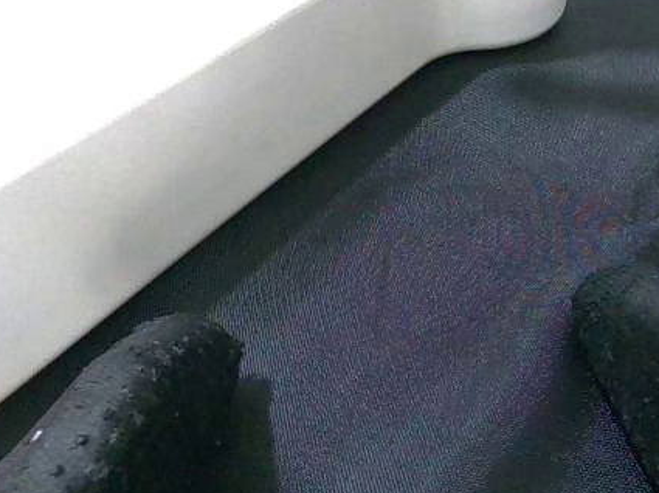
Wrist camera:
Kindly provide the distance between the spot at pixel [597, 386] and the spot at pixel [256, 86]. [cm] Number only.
7.9
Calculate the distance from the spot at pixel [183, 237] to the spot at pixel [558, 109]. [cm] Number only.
9.7
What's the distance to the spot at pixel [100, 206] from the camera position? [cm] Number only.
10.1
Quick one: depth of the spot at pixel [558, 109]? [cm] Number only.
15.4
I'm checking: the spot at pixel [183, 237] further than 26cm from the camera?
no
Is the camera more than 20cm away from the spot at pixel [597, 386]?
no
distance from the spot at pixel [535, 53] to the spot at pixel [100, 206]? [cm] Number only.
12.4
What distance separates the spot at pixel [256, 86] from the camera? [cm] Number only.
11.6
